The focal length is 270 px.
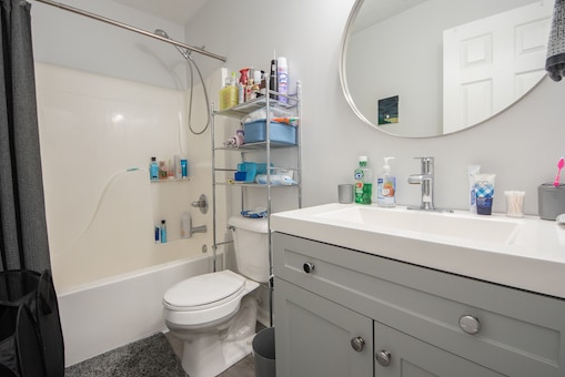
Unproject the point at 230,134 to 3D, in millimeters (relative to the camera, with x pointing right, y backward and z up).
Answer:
(-396, -1975, 407)

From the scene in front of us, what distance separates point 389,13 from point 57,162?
89.9 inches

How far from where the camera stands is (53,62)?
1877mm

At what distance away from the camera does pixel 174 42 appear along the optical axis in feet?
5.95

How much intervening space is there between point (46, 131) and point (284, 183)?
180cm

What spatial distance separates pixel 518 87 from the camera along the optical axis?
2.74 ft

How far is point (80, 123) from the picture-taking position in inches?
77.3

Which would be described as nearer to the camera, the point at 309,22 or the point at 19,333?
the point at 19,333

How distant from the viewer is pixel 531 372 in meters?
0.47

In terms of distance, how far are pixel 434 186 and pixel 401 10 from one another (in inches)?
28.3

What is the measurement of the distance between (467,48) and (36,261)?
2.09 meters

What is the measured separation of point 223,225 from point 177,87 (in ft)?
4.67

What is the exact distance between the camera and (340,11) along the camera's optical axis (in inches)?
49.4

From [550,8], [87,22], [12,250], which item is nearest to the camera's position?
[550,8]

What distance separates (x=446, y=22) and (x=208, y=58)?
1.80m

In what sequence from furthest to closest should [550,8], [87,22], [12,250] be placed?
[87,22], [12,250], [550,8]

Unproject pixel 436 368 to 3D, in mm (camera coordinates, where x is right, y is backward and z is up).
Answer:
(324, -578, -379)

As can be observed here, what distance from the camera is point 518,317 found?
0.47 m

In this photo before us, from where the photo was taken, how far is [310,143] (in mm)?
1445

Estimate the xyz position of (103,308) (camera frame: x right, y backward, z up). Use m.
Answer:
(-1.00, -1.48, -0.67)

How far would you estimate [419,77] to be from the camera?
1.03 metres

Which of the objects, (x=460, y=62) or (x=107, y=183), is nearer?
(x=460, y=62)

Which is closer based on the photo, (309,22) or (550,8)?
(550,8)
